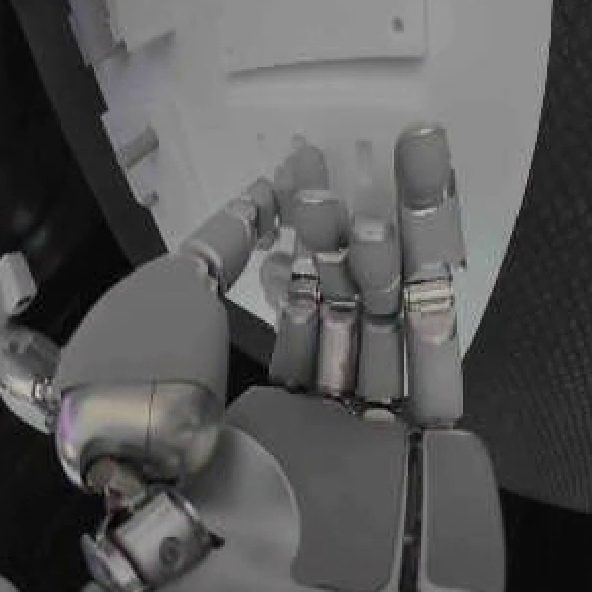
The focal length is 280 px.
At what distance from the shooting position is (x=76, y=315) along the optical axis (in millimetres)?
1104

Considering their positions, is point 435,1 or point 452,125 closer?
point 435,1

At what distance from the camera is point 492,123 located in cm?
9.1

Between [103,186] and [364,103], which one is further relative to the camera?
[103,186]

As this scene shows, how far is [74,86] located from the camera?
0.861 ft

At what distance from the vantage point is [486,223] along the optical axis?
0.119 metres

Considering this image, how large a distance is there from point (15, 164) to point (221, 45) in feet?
2.519

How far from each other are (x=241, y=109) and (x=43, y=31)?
430mm

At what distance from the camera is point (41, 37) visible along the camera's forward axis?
0.767 ft

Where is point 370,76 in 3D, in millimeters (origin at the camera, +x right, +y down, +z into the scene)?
(36, -77, 106)

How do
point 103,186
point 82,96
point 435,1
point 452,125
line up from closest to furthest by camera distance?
1. point 435,1
2. point 452,125
3. point 82,96
4. point 103,186

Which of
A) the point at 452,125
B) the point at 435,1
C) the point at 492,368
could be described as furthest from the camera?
the point at 492,368

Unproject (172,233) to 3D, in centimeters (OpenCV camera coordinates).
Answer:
(-15.9, -6.1, 32.7)

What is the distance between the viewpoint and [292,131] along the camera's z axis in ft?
0.447

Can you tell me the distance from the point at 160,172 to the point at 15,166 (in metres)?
0.652

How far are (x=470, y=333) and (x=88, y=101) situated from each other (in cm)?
46.9

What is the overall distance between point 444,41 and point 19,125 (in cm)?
83.7

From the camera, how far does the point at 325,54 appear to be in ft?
0.332

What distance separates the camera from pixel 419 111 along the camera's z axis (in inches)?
4.10

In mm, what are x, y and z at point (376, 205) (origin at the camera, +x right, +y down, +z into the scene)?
(43, -37, 139)

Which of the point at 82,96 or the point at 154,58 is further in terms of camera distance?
the point at 82,96

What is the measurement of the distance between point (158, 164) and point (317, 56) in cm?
18.4

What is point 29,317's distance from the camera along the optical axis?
2.832ft
